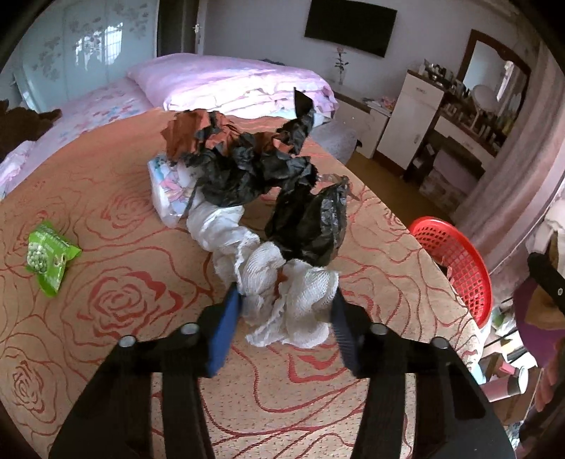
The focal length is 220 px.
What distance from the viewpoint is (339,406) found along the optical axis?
9.6 centimetres

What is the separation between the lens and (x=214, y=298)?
12.8 centimetres

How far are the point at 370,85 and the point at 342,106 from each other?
0.436 metres

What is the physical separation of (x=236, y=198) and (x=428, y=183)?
5.274 feet

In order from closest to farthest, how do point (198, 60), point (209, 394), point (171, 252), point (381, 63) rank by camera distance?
point (209, 394)
point (171, 252)
point (198, 60)
point (381, 63)

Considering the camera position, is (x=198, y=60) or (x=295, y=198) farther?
(x=198, y=60)

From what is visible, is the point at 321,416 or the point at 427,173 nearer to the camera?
the point at 321,416

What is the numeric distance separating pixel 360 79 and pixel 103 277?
2121mm

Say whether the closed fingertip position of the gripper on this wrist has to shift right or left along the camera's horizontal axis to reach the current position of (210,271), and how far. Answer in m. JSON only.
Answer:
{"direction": "left", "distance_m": 0.048}

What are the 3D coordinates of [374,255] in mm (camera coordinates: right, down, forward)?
(78, 17, 173)

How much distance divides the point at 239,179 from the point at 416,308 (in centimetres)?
16.3

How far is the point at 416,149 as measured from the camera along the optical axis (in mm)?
1198

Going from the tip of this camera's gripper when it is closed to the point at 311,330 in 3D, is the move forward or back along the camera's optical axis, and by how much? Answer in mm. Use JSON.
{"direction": "back", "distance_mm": 30}

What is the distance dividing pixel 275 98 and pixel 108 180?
744 millimetres

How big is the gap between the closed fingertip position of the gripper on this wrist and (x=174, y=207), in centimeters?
9.6

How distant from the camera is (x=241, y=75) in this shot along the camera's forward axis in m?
0.619

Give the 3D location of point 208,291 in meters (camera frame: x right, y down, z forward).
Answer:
(-0.047, 0.036, 0.130)

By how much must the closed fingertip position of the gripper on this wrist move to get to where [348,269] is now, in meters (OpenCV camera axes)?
(0.051, -0.009, 0.029)

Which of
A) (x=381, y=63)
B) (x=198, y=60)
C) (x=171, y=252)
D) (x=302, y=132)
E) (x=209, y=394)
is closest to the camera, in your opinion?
(x=209, y=394)

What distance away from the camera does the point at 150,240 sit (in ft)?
0.471

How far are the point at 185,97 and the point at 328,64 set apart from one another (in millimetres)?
1818

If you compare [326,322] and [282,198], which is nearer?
[326,322]

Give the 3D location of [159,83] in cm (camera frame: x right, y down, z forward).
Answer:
(-44.8, -55.5, 55.5)

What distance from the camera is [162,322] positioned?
0.362 ft

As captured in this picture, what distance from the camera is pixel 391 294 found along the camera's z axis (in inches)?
5.95

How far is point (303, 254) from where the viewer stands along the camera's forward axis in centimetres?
12.4

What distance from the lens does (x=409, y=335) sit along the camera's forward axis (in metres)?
0.131
